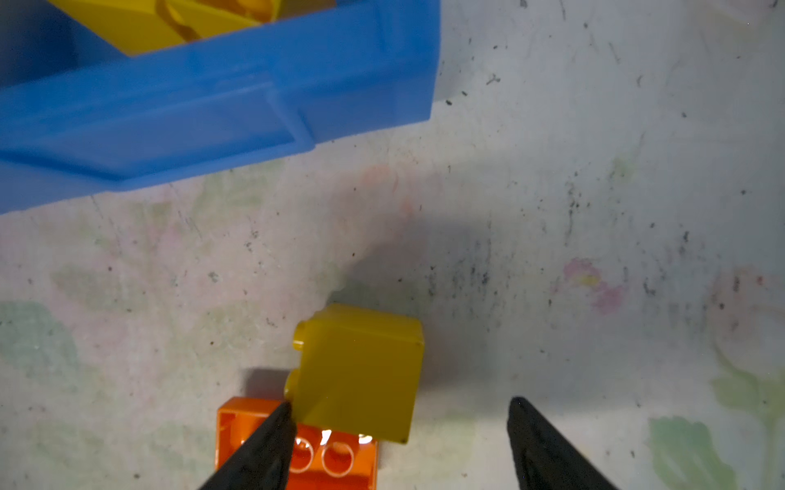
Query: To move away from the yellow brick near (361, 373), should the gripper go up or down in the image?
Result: Down.
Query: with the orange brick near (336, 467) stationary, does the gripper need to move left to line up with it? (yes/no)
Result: Yes.
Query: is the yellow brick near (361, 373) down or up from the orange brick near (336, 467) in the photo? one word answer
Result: Up.
